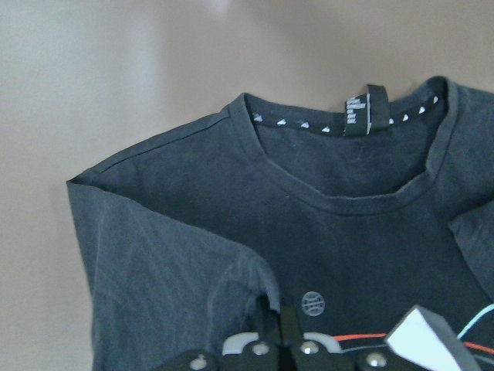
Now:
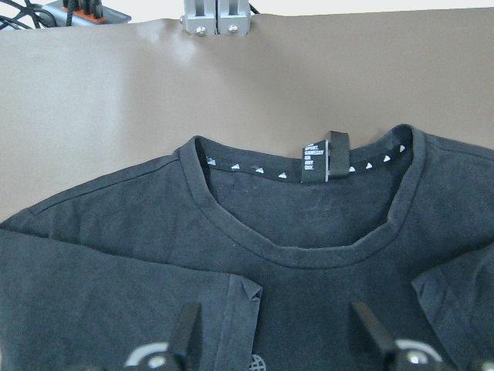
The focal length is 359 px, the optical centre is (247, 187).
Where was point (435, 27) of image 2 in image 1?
out of view
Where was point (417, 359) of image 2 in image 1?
on the gripper
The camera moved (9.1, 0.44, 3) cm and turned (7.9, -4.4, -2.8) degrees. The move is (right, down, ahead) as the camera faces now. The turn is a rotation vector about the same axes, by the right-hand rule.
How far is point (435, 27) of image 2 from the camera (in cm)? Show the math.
Same point in image 1: out of view, so can't triangulate
Depth by eye: about 40.3 cm
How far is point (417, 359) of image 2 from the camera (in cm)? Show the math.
Same point in image 1: it moves with the camera, so can't triangulate
Depth by eye: about 10.4 cm
